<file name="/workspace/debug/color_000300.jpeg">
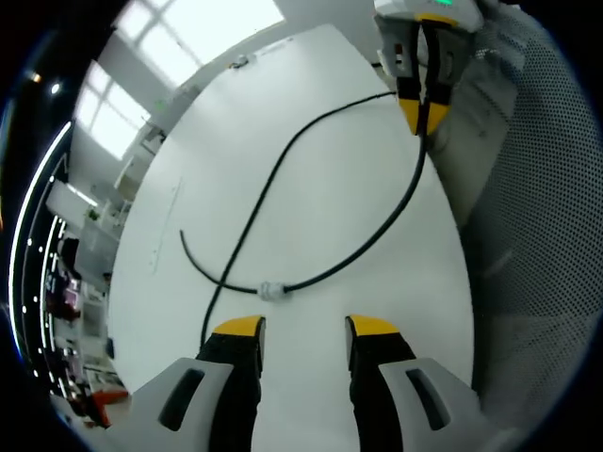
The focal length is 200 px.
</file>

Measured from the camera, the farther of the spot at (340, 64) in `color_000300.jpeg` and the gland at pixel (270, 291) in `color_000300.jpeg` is the spot at (340, 64) in `color_000300.jpeg`.
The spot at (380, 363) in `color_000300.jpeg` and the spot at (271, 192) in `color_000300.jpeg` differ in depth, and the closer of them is the spot at (380, 363) in `color_000300.jpeg`.
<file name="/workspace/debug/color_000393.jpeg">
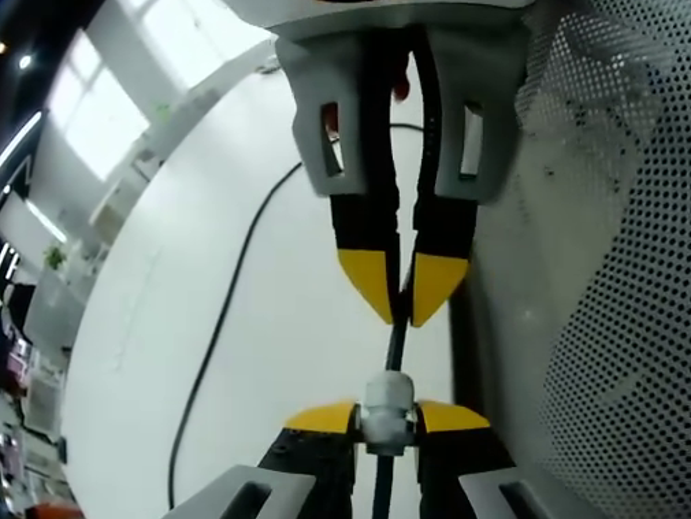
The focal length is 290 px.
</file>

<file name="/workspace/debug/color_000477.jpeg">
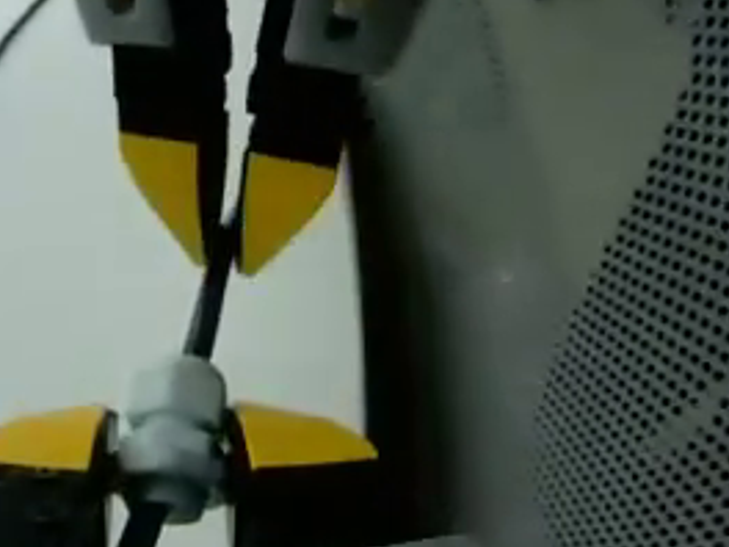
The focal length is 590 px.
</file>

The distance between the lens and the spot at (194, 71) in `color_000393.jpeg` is 2101 millimeters.
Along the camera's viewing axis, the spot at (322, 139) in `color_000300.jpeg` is 298 millimeters out.
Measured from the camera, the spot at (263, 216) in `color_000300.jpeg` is 281 millimeters away.
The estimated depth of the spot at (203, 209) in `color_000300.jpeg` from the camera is 364 millimeters.
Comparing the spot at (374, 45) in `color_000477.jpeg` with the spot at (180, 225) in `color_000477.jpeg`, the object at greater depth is the spot at (180, 225) in `color_000477.jpeg`.
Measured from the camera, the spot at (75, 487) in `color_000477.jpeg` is 76 millimeters away.
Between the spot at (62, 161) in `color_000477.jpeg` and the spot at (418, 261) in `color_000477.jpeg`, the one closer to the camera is the spot at (418, 261) in `color_000477.jpeg`.
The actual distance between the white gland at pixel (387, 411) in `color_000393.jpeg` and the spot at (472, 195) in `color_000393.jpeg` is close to 79 millimeters.
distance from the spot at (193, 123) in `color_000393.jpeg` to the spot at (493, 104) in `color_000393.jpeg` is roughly 1834 millimeters
